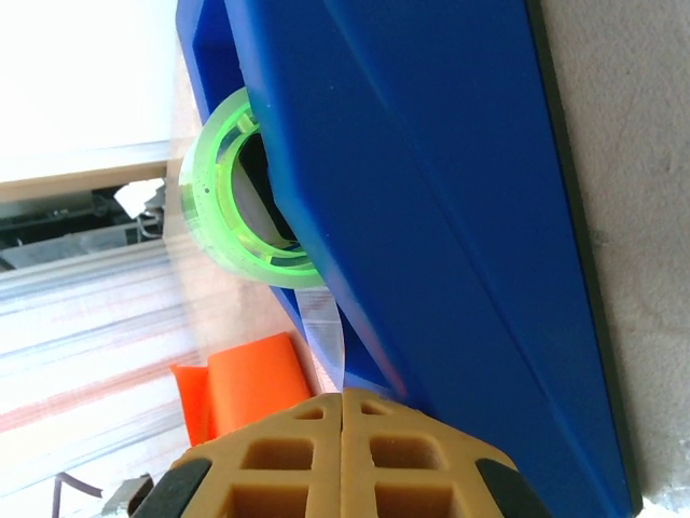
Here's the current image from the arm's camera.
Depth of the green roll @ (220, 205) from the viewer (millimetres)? About 79 mm
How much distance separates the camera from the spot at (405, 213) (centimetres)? About 7.6 cm
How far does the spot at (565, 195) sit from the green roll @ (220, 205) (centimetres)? About 7.2 cm
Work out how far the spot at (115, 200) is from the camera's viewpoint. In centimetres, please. About 345.1 cm
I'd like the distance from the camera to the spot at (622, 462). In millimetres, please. About 97 mm
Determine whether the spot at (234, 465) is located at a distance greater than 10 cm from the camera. No
